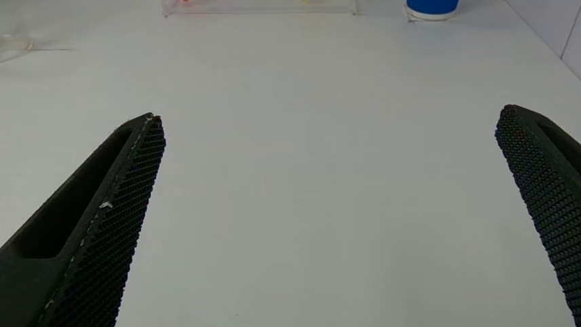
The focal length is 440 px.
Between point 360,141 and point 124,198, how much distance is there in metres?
0.26

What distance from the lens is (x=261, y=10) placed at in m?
0.54

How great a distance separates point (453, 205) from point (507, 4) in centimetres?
38.1

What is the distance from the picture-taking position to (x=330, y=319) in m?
0.23

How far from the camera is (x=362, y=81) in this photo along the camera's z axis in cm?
41.1

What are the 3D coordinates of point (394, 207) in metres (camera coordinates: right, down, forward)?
(0.068, 0.028, 0.290)

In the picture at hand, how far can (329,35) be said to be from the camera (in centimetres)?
48.6

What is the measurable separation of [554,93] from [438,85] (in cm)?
10.2

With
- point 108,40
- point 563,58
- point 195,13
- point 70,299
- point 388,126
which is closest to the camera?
point 70,299

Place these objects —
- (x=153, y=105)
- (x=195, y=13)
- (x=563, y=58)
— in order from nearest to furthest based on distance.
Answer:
1. (x=153, y=105)
2. (x=563, y=58)
3. (x=195, y=13)

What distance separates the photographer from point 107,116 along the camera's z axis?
37.6 cm

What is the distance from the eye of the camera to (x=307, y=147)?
1.112 ft

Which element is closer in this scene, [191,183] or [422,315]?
[422,315]

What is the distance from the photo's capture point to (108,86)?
0.41 meters

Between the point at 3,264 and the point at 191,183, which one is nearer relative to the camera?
the point at 3,264

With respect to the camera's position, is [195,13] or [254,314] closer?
[254,314]

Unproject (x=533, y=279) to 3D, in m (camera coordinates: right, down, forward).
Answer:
(0.135, 0.064, 0.246)

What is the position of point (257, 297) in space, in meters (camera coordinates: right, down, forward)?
(-0.018, 0.072, 0.243)

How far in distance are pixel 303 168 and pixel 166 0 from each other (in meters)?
0.34

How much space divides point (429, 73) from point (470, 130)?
0.306 feet

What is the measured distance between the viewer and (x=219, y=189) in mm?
306

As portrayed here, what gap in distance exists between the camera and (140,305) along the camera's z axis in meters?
0.24

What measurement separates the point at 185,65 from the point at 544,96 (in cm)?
33.8
